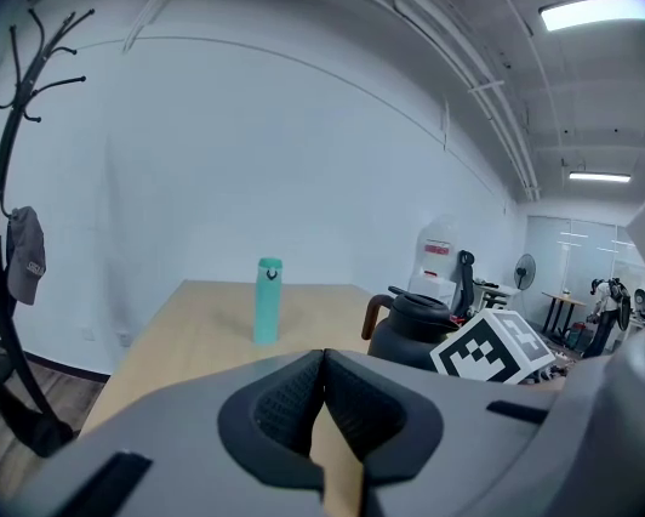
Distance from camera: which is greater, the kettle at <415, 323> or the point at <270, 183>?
the point at <270, 183>
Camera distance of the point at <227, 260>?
35.9 inches
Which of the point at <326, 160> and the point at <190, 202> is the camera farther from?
the point at <326, 160>
